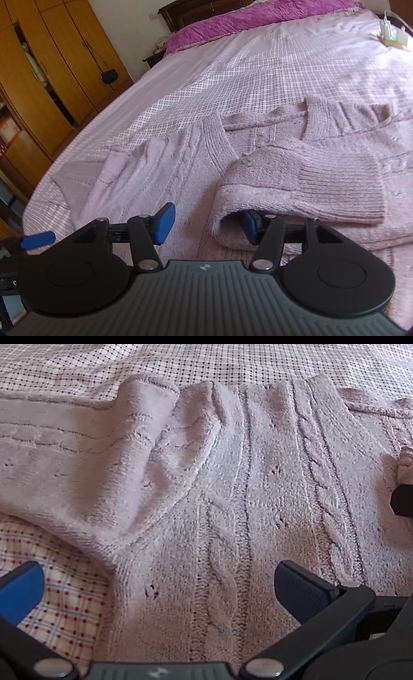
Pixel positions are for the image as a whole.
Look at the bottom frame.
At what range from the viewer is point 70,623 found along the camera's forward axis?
17.3 centimetres

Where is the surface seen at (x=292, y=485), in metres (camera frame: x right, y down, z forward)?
(0.060, -0.017, 0.248)

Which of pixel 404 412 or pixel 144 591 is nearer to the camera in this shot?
pixel 144 591

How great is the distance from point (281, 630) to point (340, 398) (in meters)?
0.240

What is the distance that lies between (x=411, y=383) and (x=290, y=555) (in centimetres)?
33.3

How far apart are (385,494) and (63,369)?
1.086 feet

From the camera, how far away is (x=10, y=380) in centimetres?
32.7

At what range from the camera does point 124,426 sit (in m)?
0.238

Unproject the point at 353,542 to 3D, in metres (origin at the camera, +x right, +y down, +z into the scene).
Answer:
(0.094, 0.021, 0.218)

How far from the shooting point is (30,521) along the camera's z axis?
0.655 ft

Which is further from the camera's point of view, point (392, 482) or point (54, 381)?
point (54, 381)

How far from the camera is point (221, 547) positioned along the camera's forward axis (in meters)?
0.208

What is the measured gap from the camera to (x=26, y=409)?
0.294 metres

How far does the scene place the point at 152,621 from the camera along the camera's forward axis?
6.95 inches

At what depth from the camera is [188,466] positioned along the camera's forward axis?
24.8cm

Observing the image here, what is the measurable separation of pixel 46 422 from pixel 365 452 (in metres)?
0.272

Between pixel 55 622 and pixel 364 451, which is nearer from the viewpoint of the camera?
pixel 55 622
